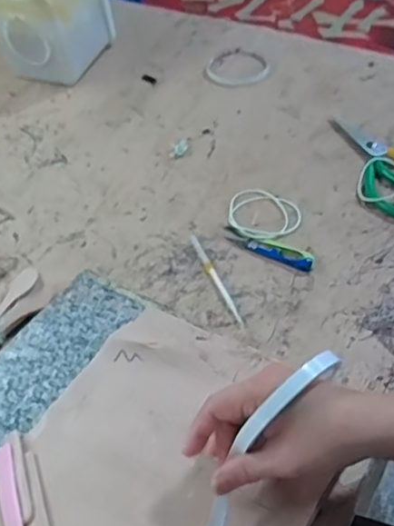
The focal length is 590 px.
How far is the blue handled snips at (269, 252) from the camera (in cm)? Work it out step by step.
Endpoints: (226, 233), (313, 263)
Actual span ≈ 9.2 cm
Span in pixels = √((313 - 226)² + (263 - 233)²) = 92 px
Distance from the camera = focal length × actual span / span in pixels = 590 × 9.2 / 92 = 59.0 cm
